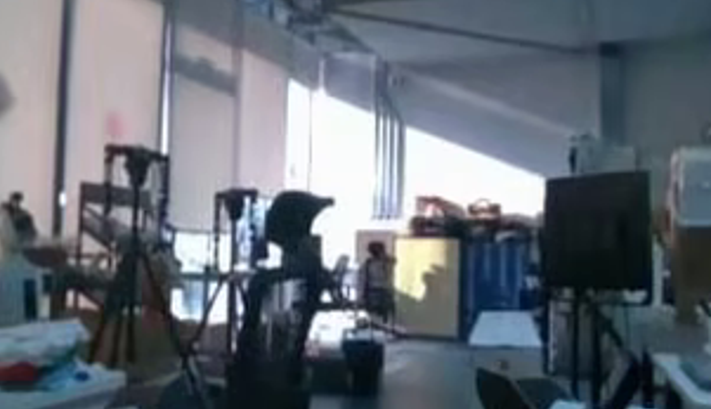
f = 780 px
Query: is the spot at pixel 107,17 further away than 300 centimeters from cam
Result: yep
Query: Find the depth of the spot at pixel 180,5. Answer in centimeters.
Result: 670.7 centimeters
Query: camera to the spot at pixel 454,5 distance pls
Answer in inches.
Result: 295.0 inches
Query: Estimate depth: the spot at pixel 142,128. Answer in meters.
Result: 6.261 meters
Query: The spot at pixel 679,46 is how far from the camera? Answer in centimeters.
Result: 738.6 centimeters
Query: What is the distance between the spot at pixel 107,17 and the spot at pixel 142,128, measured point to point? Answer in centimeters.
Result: 92.0 centimeters
